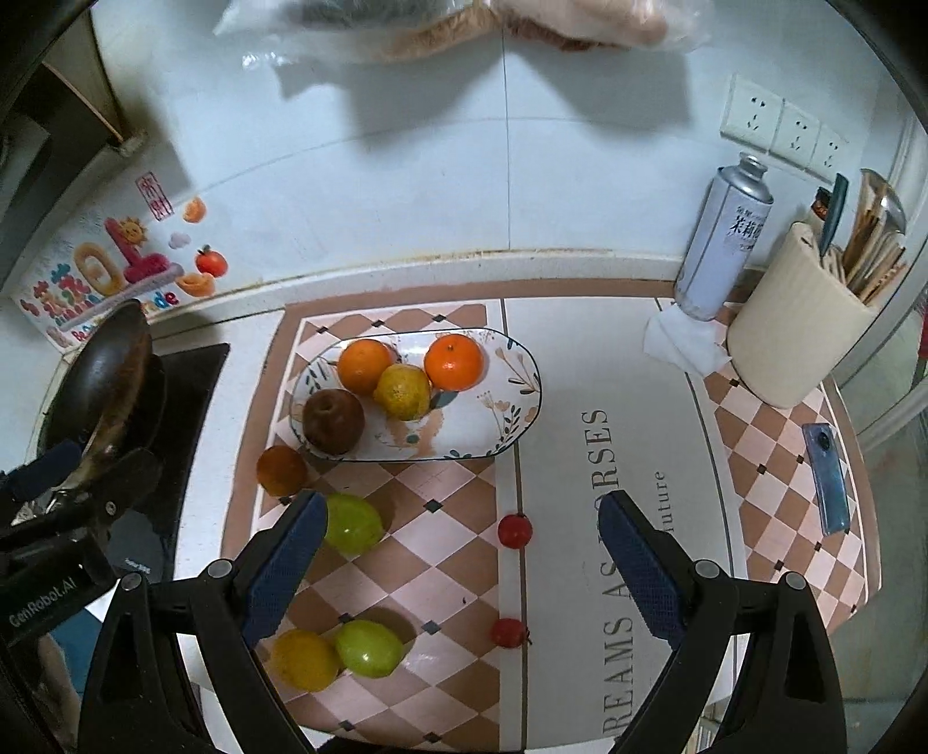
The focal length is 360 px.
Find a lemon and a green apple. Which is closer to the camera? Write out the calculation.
Lemon: at (404, 391), depth ≈ 33.8 cm
Green apple: at (369, 648), depth ≈ 23.0 cm
Compare the depths: 23.0 < 33.8
Closer: green apple
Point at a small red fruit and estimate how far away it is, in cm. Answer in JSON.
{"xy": [507, 632], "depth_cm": 25.0}
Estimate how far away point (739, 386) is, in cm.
36.7
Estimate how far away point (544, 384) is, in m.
0.395
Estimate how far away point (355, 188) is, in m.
0.361
